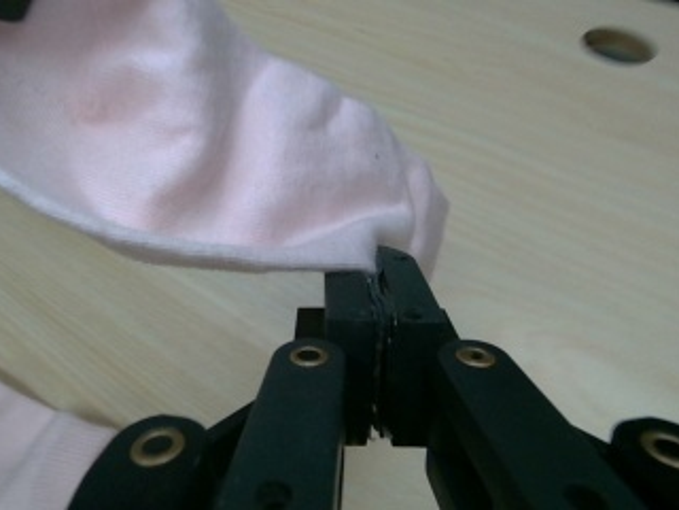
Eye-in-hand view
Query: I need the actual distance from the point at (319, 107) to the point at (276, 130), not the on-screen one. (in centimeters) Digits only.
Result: 1.5
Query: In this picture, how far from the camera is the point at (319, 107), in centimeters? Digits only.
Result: 11.0
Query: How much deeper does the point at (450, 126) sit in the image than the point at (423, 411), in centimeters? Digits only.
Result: 20.5
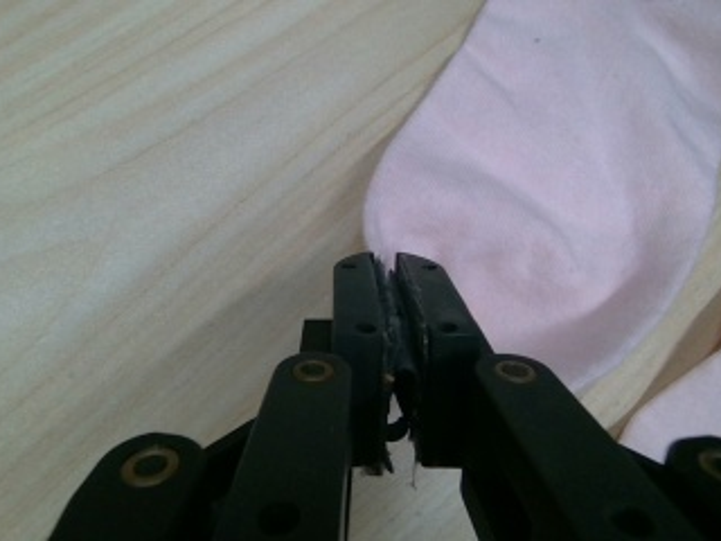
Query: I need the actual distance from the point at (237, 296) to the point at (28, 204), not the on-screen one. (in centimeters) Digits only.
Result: 5.4
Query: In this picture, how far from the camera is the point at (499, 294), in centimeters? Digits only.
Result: 11.1
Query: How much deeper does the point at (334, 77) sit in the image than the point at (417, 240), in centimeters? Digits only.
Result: 2.6
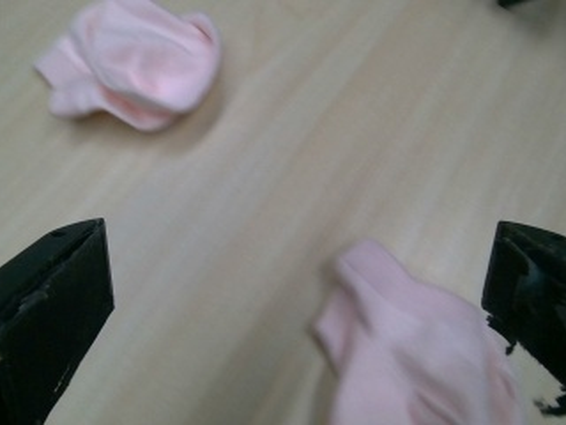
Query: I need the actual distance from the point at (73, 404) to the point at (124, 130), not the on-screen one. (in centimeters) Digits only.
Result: 14.2
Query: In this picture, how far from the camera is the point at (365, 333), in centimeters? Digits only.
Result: 18.0
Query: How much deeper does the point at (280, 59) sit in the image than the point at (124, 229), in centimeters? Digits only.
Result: 5.2
